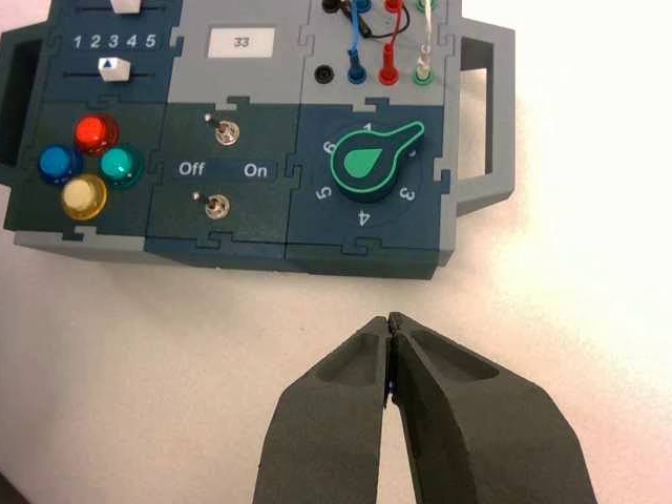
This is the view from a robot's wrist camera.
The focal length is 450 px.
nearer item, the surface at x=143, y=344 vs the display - The display
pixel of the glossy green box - No glossy green box visible
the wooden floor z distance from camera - Not in frame
